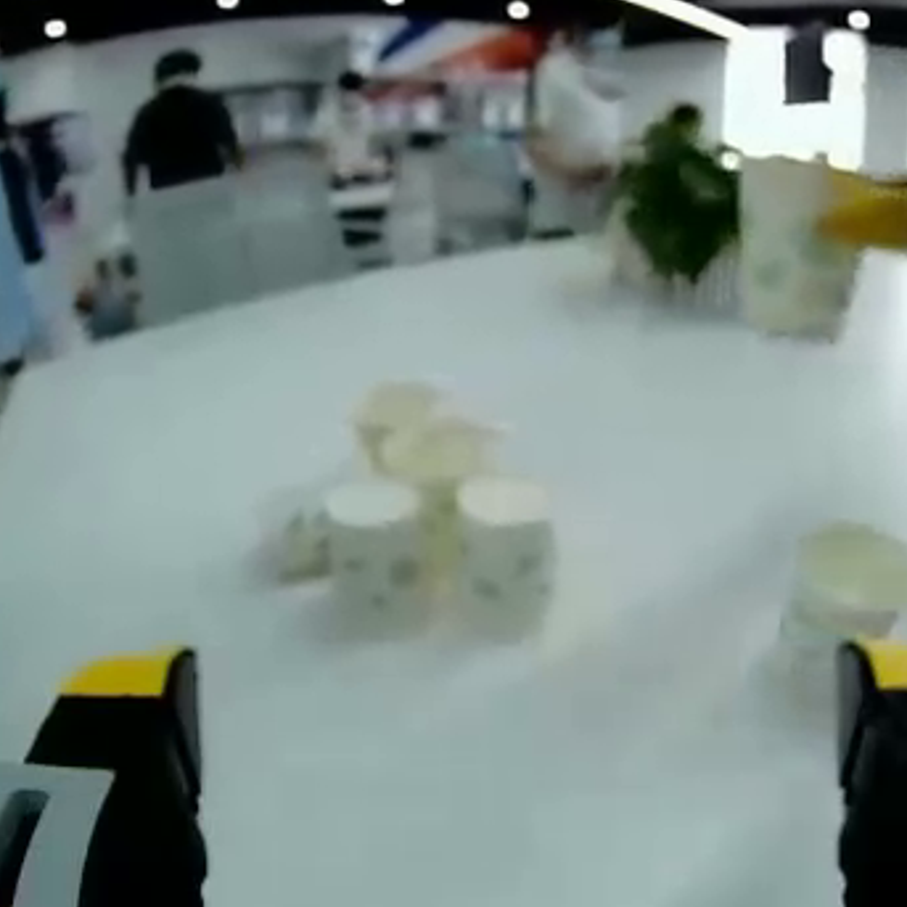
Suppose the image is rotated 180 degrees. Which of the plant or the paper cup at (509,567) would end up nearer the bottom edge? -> the plant
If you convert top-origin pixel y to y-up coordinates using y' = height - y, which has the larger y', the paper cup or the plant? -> the plant
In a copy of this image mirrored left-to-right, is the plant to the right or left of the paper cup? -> left
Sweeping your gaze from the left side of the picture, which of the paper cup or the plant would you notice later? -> the plant
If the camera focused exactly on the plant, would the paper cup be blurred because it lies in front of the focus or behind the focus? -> in front of the focus
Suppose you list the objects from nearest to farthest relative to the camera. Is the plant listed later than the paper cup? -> yes
